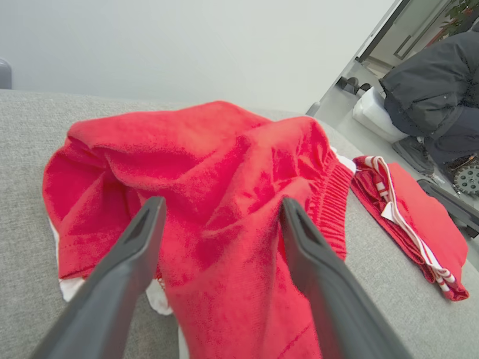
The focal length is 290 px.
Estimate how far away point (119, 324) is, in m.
0.067
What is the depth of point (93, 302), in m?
0.064
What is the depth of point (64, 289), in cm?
13.9
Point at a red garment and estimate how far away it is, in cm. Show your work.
Pixel: (408, 212)
Edge pixels: (360, 156), (461, 272)
Apparent size = √((461 - 360)² + (272 - 156)²) = 154 px
Real size ≈ 18.6 cm
Depth = focal length × real size / apparent size = 290 × 18.6 / 154 = 35.0 cm
